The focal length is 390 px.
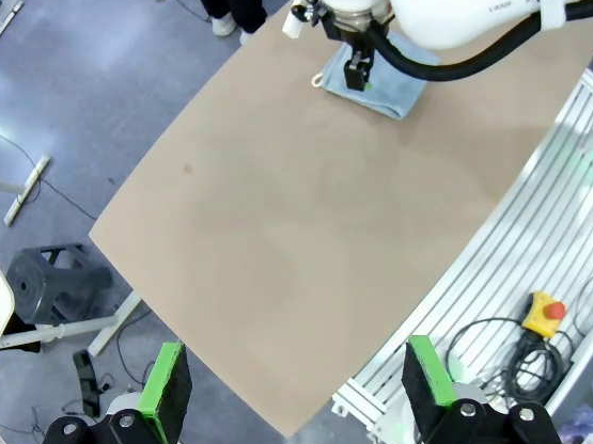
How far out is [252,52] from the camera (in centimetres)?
76.3

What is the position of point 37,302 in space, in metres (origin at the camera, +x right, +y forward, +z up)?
(-1.062, 1.321, -0.316)

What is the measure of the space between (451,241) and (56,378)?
210.7cm

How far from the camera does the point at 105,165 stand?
71.45 inches

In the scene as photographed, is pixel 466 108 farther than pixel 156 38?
No

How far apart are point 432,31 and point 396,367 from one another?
665 millimetres

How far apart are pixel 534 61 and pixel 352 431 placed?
4.917 feet

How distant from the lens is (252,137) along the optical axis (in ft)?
2.418

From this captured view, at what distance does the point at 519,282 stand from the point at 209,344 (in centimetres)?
66.5

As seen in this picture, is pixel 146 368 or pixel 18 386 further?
pixel 18 386

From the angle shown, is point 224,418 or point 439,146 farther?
point 224,418

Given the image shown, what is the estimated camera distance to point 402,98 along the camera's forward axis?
0.688m

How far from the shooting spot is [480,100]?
2.213ft

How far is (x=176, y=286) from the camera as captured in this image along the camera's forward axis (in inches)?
28.51

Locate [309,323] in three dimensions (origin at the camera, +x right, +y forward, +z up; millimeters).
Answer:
(23, 674, -181)

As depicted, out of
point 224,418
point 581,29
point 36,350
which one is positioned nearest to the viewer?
point 581,29

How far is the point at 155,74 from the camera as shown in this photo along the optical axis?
6.015 ft

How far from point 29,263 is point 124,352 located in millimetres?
633

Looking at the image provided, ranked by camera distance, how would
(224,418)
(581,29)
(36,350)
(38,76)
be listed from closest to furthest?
1. (581,29)
2. (224,418)
3. (36,350)
4. (38,76)

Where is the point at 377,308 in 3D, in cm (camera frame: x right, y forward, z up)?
(14.2, 65.8, -15.2)

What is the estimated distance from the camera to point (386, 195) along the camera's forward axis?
2.237ft

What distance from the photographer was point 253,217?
0.716m

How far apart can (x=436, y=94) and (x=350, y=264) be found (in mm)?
366
